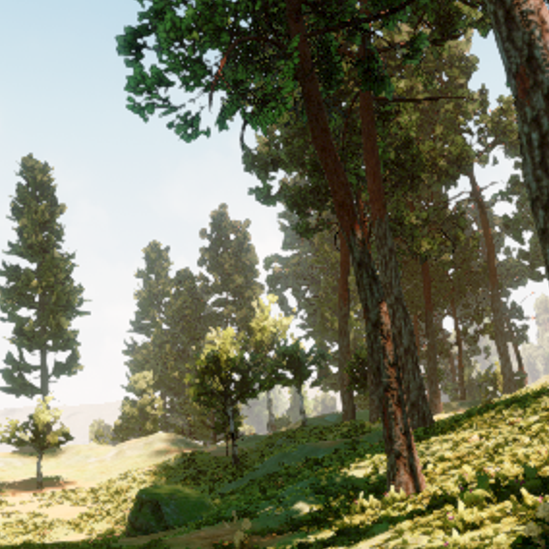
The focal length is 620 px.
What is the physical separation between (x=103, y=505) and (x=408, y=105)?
32094 mm

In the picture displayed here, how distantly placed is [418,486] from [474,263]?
63926mm

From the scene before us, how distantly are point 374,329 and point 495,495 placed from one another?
4448 mm

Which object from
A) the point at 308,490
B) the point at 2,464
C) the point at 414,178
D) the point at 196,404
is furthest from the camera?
the point at 196,404

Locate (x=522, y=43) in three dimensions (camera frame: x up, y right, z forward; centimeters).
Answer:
(403, 439, 1115)

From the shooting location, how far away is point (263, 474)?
26.2m

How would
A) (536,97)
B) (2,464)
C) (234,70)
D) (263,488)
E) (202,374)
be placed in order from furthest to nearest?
(2,464)
(202,374)
(263,488)
(234,70)
(536,97)

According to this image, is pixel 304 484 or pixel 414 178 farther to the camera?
pixel 414 178

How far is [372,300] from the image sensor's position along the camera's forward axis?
13476 mm

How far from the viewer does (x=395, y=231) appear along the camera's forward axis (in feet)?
119

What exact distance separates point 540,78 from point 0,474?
4158cm

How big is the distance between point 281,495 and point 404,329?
10.8 metres

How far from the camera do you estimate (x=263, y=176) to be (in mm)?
43291

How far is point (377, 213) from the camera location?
26.3 m

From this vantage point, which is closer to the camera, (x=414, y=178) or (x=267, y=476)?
(x=267, y=476)

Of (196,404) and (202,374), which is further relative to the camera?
(196,404)

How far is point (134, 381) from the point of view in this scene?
63.2 metres

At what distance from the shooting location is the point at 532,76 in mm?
10997

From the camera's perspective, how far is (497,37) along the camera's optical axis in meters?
11.7

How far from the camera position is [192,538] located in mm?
13241

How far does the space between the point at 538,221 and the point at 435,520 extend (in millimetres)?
5404

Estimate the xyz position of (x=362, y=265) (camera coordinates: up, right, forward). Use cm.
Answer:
(15, 196, 1375)

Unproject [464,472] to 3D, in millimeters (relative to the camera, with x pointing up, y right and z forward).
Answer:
(-4126, 3948, 12457)
